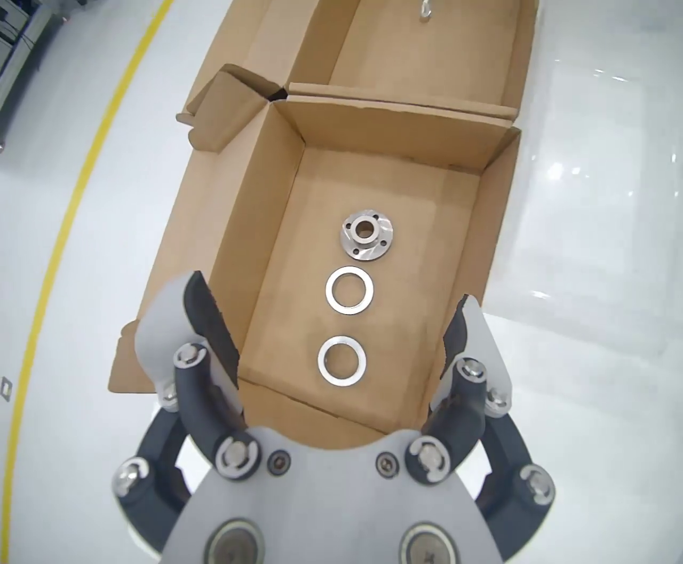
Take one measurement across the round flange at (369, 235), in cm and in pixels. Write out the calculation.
Physical span ≈ 5.4 cm
Endpoints: (340, 235), (392, 235)
Span in pixels = 392 − 340 = 52 px
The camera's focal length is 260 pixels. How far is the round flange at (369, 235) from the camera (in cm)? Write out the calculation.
Depth = focal length × physical span / span in pixels = 260 × 5.4 / 52 = 27.0 cm
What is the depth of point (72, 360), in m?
1.235
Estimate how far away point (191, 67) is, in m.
1.287
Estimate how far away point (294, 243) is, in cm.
29.4
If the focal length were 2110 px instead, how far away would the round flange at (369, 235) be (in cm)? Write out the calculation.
Depth = focal length × physical span / span in pixels = 2110 × 5.4 / 52 = 219.1 cm
